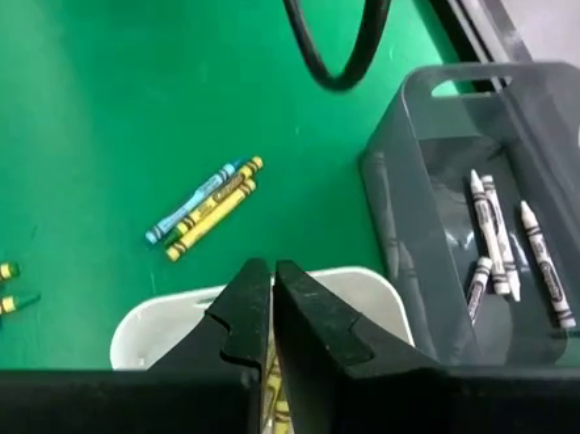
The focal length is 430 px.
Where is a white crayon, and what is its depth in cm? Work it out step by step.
Location: (530, 220)
Opposite edges: (522, 201), (569, 326)
Size in the image = √((569 − 522)² + (326 − 201)²) = 134 px
Physical size ≈ 9.1 cm
Depth = focal length × physical size / size in the image = 430 × 9.1 / 134 = 29.2 cm
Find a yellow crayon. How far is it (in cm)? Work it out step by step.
Location: (180, 247)
Opposite edges: (169, 256), (253, 181)
Size in the image = √((253 − 169)² + (256 − 181)²) = 113 px
Physical size ≈ 7.7 cm
Depth = focal length × physical size / size in the image = 430 × 7.7 / 113 = 29.3 cm
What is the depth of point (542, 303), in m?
0.294
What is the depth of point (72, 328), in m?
0.255
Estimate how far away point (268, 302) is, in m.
0.081
